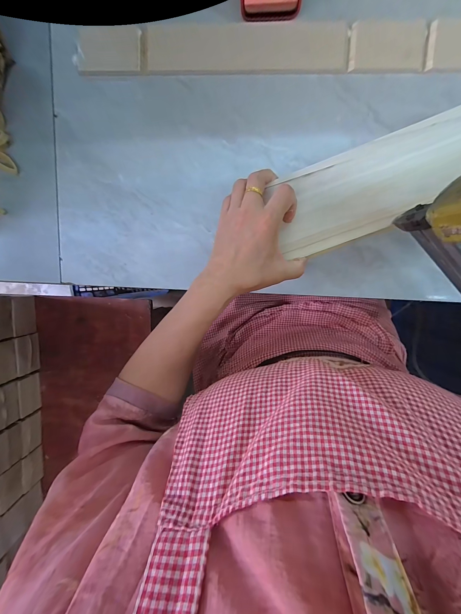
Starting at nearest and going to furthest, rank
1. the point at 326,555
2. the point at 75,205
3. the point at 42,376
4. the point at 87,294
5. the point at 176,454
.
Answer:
the point at 326,555
the point at 176,454
the point at 75,205
the point at 42,376
the point at 87,294

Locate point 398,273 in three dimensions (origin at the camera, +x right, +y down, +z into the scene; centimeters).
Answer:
(25.0, -5.0, 36.1)

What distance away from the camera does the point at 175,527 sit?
0.142 meters

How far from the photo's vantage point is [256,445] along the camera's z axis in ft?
0.532

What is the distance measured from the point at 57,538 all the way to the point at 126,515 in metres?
0.064

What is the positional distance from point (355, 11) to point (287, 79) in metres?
0.127

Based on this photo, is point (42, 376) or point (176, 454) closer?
point (176, 454)

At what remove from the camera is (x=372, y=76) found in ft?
1.080

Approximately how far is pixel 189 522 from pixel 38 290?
1.342m

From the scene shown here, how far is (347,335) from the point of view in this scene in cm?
40.0

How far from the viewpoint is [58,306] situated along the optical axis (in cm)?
65.1

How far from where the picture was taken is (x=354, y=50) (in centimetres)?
32.4

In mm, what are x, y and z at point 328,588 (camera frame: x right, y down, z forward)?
(43, 125, 108)

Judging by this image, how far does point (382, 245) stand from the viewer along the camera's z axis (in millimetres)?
353

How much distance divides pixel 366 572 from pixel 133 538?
0.417 feet

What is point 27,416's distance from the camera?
0.638m

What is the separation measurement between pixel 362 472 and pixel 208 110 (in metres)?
0.444

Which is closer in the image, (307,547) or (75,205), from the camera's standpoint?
(307,547)

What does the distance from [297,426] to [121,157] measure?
0.421 meters

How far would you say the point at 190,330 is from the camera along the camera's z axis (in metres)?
0.274

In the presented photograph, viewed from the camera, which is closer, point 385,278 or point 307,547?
point 307,547

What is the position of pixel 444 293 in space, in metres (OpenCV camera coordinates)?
(0.309, -0.019, 0.351)

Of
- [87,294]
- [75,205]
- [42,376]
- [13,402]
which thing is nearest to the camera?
[75,205]
